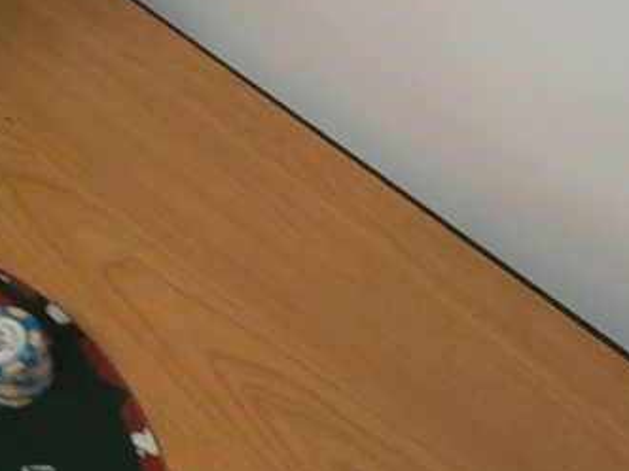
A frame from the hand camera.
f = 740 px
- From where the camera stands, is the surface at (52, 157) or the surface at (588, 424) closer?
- the surface at (588, 424)
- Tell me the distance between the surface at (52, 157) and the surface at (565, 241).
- 35 cm
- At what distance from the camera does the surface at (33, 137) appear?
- 52 cm
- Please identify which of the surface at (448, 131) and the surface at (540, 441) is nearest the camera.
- the surface at (540, 441)
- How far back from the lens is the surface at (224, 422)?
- 40 cm
